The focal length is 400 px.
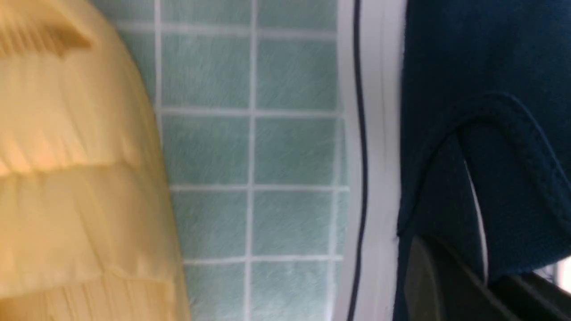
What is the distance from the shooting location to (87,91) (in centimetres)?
16.5

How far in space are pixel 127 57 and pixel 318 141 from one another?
0.10 metres

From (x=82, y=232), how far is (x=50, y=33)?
0.09 meters

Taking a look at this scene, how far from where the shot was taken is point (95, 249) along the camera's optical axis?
15.6 centimetres

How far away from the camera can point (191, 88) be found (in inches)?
8.30

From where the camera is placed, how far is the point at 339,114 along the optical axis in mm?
224

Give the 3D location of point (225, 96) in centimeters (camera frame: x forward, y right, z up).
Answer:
(21.4, -3.3, 3.7)

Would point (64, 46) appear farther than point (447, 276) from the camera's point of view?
Yes

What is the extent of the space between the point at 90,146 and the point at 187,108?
0.196ft

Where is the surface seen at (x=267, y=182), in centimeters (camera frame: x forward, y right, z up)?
(22.3, -1.1, -0.9)

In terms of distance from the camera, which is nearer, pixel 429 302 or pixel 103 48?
pixel 429 302

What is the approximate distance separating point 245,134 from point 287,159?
0.088 ft

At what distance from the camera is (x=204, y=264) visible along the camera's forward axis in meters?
0.22

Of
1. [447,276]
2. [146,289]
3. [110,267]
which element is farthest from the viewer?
[146,289]

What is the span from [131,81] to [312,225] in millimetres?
121

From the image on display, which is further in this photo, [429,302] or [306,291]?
[306,291]

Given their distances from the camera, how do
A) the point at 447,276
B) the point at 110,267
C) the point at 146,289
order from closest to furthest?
the point at 447,276
the point at 110,267
the point at 146,289

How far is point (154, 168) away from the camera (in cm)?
18.5

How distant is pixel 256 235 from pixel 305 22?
0.12 metres

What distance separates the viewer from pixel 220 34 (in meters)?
0.21

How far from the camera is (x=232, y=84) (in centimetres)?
21.4

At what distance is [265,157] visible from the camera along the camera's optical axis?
221 mm

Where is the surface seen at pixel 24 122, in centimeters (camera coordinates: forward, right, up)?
(15.2, -9.9, 1.6)
